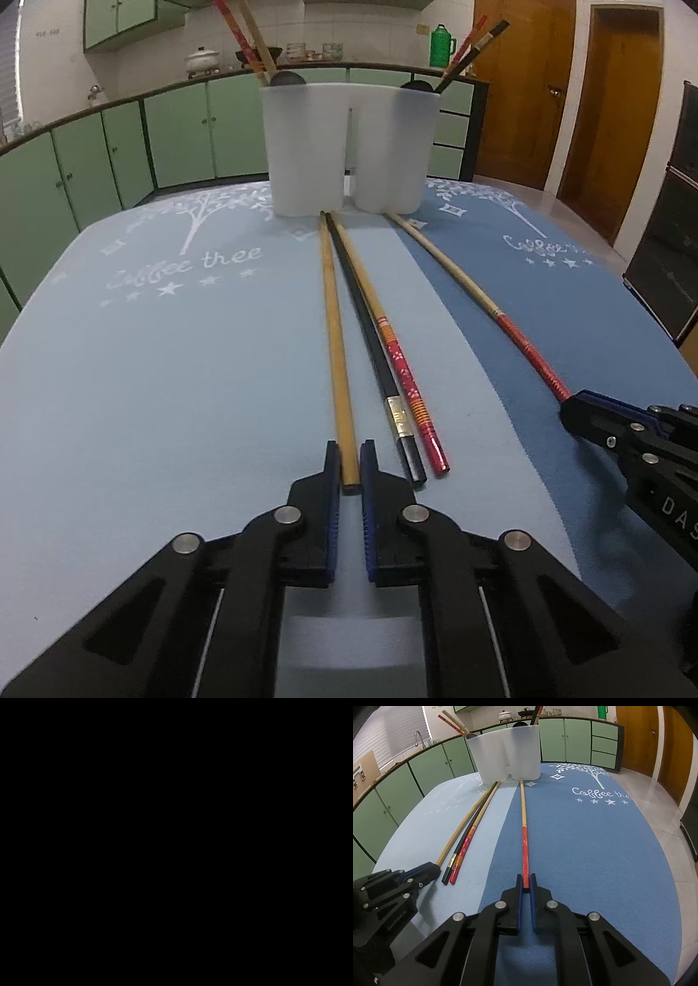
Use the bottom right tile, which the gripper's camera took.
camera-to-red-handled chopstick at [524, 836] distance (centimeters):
15.8
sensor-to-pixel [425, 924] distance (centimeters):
10.2
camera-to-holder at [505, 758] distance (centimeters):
24.4
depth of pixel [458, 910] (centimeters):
11.3
